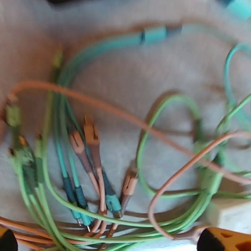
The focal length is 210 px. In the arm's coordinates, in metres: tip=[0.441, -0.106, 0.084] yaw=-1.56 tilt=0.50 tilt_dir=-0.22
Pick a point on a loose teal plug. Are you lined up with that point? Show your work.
Loose teal plug: pixel (113, 204)
Where the gripper would land: (95, 198)
Error right in the picture ≈ 0.014 m
Error up in the picture ≈ -0.003 m
Picture right, in the arm's axes = (cos(yaw), sin(yaw)) = (cos(-1.56), sin(-1.56)) = (0.011, -1.000)
Picture up, in the arm's axes = (-sin(yaw), cos(yaw)) = (1.000, 0.011)
Move = error right × picture right + error up × picture up = 0.014 × (0.011, -1.000) + (-0.003) × (1.000, 0.011) = (-0.003, -0.014) m
Goal = tip + move = (0.441, -0.106) + (-0.003, -0.014) = (0.438, -0.120) m
Distance to move = √((-0.003)² + (-0.014)²) = 0.014 m
Lined up (within 0.02 m)? 0.014 < 0.02, so yes
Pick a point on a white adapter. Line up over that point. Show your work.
White adapter: pixel (236, 214)
Where the gripper would land: (95, 198)
Error right in the picture ≈ 0.118 m
Error up in the picture ≈ -0.018 m
Picture right, in the arm's axes = (cos(yaw), sin(yaw)) = (cos(-1.56), sin(-1.56)) = (0.011, -1.000)
Picture up, in the arm's axes = (-sin(yaw), cos(yaw)) = (1.000, 0.011)
Move = error right × picture right + error up × picture up = 0.118 × (0.011, -1.000) + (-0.018) × (1.000, 0.011) = (-0.017, -0.118) m
Goal = tip + move = (0.441, -0.106) + (-0.017, -0.118) = (0.424, -0.224) m
Distance to move = √((-0.017)² + (-0.118)²) = 0.119 m
Lined up to begin with (within 0.02 m)? 0.119 ≥ 0.02, so no
